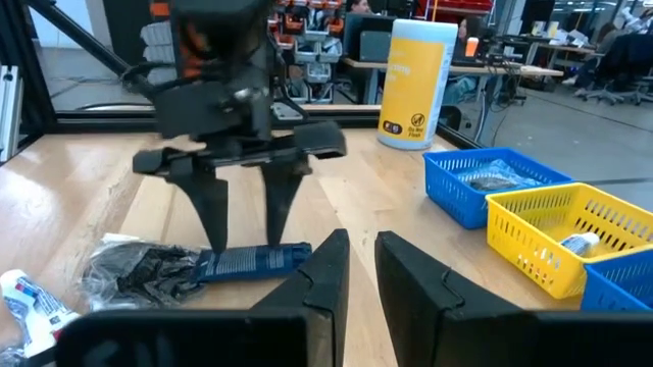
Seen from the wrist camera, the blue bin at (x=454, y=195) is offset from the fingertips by 13.7 cm right.
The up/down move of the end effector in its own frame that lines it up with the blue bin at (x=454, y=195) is 9.4 cm down.
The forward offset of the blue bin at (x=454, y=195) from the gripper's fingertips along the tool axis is 27.3 cm.
